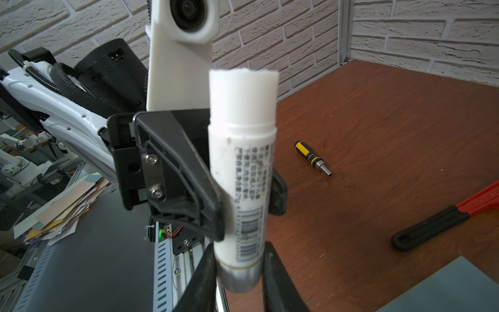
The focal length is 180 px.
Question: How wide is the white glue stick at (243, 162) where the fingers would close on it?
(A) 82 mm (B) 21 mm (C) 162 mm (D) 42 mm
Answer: (B) 21 mm

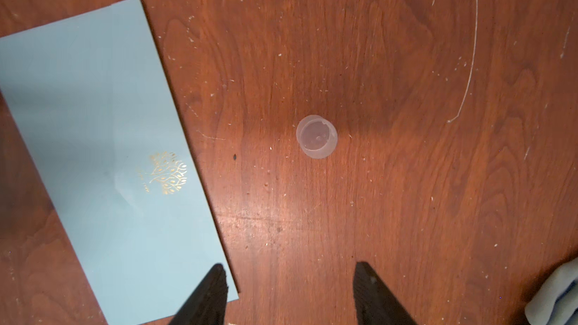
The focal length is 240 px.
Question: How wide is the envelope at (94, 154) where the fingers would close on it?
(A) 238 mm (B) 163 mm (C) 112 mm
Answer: (C) 112 mm

